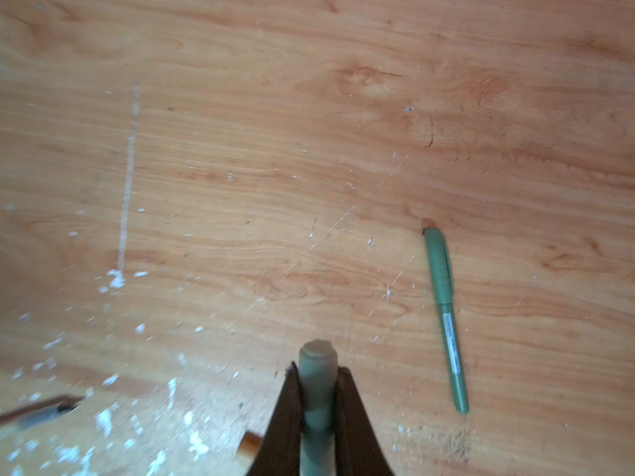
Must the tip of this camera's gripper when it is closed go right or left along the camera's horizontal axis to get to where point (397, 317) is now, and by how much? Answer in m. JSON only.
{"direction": "right", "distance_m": 0.068}

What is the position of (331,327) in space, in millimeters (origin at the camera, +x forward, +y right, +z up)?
(227, 12, -70)

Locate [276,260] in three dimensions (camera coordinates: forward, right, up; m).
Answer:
(0.233, -0.036, -0.018)

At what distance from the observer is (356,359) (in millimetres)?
225

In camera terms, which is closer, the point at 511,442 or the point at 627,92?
the point at 511,442

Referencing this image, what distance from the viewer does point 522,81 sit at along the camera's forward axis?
9.48 inches

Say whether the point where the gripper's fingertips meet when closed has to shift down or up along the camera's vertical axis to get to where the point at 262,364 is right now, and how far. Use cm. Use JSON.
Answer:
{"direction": "down", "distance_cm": 5.1}

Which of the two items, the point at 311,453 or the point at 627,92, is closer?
the point at 311,453

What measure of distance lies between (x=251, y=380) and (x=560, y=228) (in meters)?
0.291

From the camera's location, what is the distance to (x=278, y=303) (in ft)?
0.754

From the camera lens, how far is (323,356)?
83 millimetres

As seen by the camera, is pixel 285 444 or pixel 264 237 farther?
pixel 264 237

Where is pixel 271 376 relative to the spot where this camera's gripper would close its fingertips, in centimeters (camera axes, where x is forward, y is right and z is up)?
(12.9, -3.7, -5.9)

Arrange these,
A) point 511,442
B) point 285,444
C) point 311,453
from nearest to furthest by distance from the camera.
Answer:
point 285,444, point 311,453, point 511,442

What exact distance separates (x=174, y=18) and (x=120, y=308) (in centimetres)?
26.0

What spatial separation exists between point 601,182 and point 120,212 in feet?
1.401

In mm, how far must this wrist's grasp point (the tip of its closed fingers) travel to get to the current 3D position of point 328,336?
134

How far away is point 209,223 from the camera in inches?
9.33

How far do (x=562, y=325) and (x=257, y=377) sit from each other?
25.7 centimetres

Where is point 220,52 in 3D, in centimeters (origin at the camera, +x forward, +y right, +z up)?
(25.0, -9.3, 16.6)

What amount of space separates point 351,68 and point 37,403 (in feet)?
1.266

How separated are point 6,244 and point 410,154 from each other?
1.212 feet

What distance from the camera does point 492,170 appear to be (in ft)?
0.771

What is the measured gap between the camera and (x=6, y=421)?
0.222 metres

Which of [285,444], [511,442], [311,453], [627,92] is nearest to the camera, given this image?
[285,444]

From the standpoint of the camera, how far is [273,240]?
0.769 ft

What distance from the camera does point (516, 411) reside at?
219 millimetres
